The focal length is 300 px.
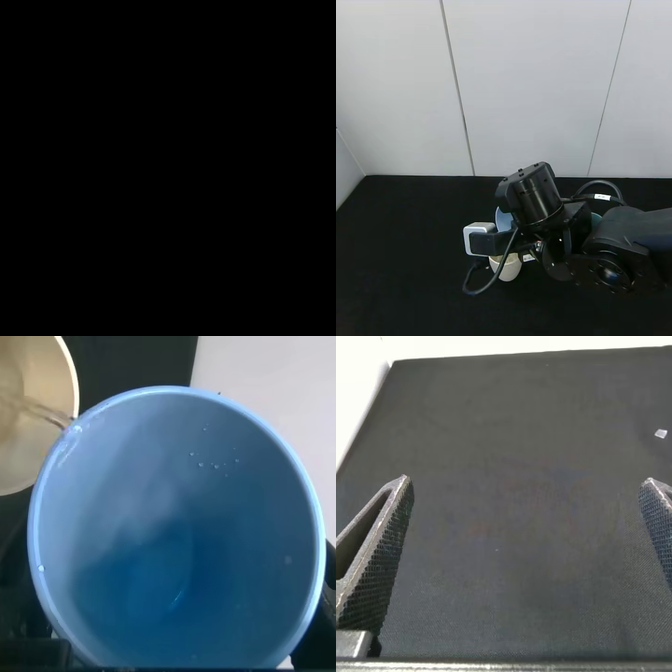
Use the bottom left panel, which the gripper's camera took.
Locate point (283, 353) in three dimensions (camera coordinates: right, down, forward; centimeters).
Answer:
(14.7, -19.4, 40.5)

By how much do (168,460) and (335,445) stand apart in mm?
375

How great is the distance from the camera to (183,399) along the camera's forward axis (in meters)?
0.09

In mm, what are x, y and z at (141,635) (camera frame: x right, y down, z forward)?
(-10, 47, 107)

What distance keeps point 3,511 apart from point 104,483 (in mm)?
181

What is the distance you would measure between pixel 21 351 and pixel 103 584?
0.12m

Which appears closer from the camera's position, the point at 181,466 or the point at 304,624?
the point at 304,624

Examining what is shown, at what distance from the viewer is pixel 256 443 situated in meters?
0.09

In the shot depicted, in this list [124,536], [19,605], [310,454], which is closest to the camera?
[19,605]

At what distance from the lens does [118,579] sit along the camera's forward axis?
0.12 metres

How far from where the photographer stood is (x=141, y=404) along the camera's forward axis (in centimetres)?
8.4

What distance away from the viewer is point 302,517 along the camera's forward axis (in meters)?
0.09

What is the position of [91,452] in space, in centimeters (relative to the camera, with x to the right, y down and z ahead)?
(-2.3, -1.5, 8.9)

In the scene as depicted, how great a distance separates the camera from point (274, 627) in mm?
83

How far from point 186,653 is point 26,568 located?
0.06 metres

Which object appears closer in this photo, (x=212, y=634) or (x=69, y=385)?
(x=212, y=634)

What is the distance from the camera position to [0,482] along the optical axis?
132 millimetres

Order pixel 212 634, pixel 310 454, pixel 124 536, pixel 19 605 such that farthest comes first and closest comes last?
pixel 310 454 → pixel 124 536 → pixel 212 634 → pixel 19 605

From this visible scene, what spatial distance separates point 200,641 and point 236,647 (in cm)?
1.5

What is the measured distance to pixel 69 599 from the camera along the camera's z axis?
0.08 m

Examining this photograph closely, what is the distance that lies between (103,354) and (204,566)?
0.24m

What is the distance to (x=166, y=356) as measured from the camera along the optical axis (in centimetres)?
37.3

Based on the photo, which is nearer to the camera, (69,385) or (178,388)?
(178,388)
